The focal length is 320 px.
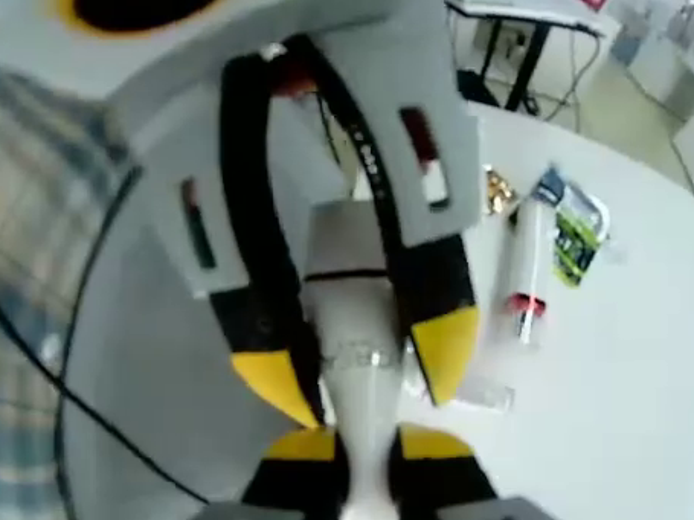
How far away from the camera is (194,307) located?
0.221 metres

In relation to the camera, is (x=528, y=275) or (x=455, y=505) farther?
(x=528, y=275)

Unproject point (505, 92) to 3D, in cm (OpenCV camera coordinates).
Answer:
(91.4, -102.6, 154.5)

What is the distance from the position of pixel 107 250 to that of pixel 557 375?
1.279ft

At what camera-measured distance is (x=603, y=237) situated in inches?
12.43

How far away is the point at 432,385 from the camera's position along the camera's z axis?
0.325 feet

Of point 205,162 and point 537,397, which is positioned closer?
point 205,162

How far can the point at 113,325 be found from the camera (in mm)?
154

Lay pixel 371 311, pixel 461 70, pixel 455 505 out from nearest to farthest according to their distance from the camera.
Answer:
pixel 455 505
pixel 371 311
pixel 461 70

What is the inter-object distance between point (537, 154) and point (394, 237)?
1.379 ft

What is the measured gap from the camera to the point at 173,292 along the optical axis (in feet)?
0.666

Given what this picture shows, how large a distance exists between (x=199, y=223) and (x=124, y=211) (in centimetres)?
13.1

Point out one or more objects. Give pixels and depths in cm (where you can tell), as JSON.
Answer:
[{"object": "green packet", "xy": [580, 232], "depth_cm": 32.0}, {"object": "red band", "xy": [526, 302]}, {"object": "tube", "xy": [359, 333], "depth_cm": 10.2}, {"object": "white table", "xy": [645, 394]}]

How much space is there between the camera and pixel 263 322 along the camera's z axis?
0.089 meters

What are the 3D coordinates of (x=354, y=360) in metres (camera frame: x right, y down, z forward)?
(0.002, 0.032, 0.098)

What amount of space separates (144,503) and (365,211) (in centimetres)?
23.0

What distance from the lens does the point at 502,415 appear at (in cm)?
24.4

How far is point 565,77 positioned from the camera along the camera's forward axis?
1.367m
